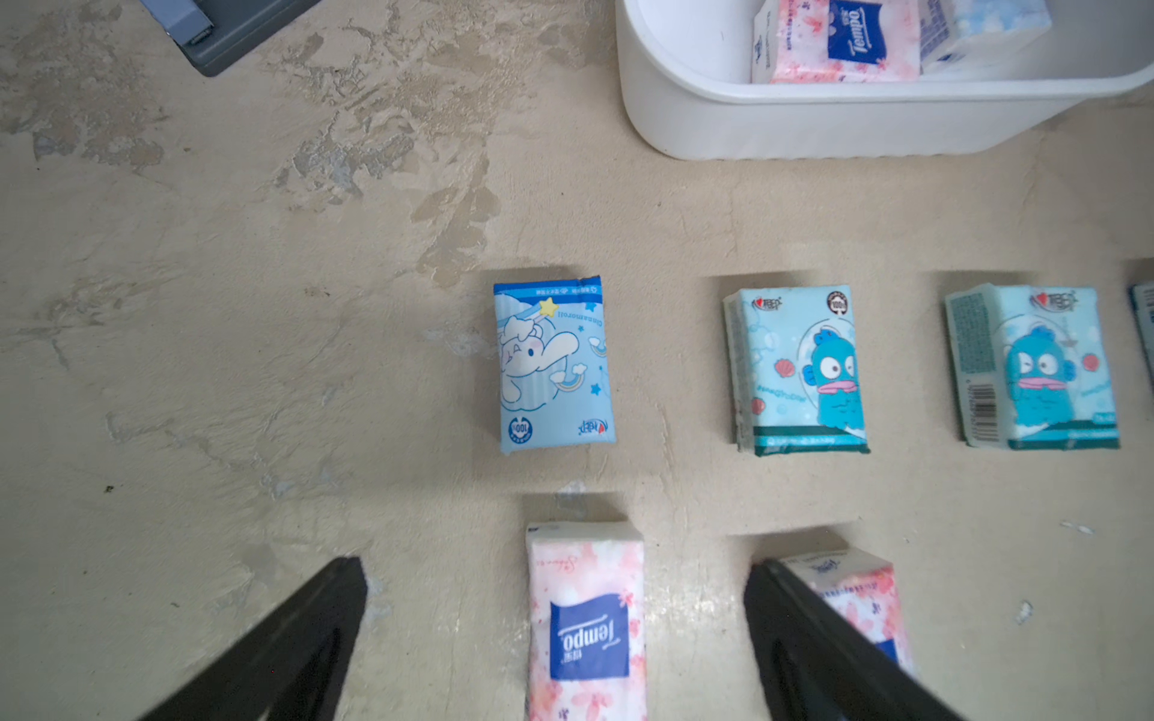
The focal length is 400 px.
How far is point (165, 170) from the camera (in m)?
0.218
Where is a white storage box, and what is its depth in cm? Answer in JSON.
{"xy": [699, 111], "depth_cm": 16.5}
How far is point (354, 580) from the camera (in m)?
0.098
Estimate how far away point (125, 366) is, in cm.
20.2
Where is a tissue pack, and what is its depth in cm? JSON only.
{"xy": [787, 326], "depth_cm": 18.4}
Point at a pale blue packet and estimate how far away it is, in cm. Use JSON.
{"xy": [550, 316], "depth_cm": 18.1}
